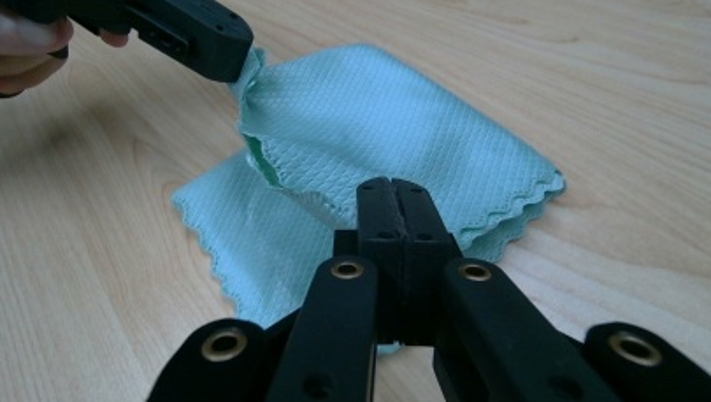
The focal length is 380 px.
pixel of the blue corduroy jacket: blue corduroy jacket not found
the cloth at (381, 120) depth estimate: 147 mm
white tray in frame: no
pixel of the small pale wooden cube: can't see any small pale wooden cube
